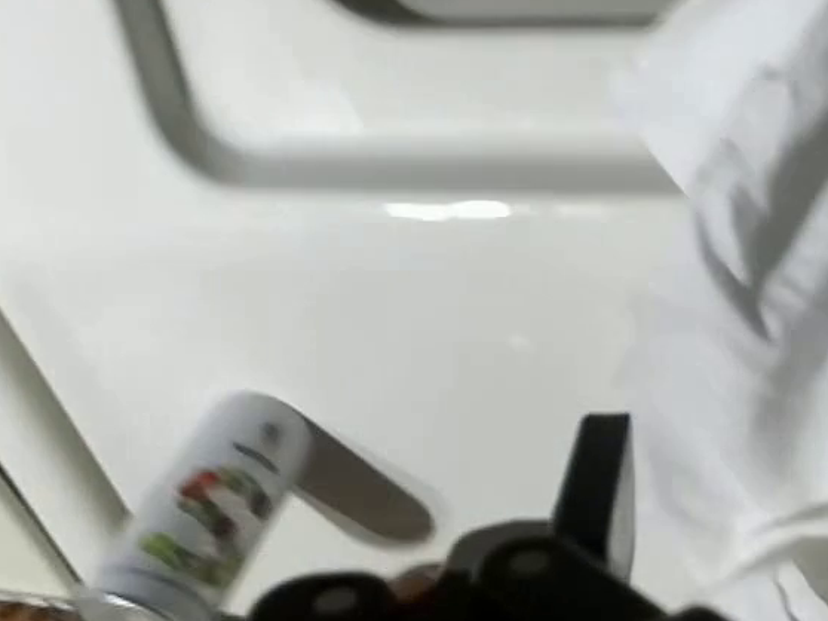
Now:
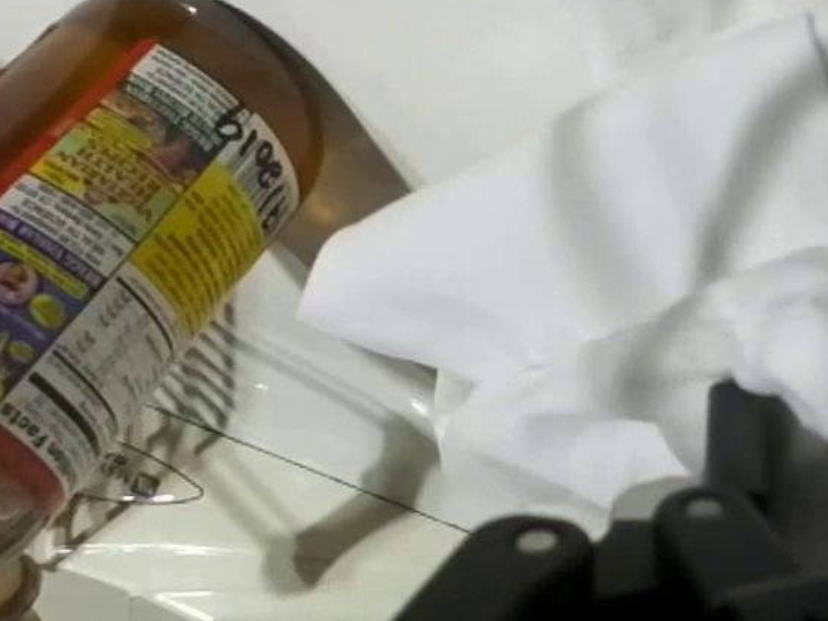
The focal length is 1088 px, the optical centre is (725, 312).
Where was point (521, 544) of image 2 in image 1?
on the gripper
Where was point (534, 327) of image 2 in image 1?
out of view
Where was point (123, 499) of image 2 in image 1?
out of view
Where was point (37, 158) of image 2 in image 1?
out of view
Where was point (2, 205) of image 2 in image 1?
out of view
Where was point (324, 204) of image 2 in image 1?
out of view
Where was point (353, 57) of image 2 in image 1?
hidden
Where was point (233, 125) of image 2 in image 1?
out of view
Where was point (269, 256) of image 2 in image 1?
out of view
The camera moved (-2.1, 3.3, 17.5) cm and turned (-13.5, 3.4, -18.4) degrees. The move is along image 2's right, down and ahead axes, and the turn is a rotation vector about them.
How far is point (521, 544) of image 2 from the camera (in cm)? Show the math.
Match in image 1: it moves with the camera, so can't triangulate
Depth: about 11.5 cm
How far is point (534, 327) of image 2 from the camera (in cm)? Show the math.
Match in image 1: out of view, so can't triangulate
Depth: about 18.1 cm
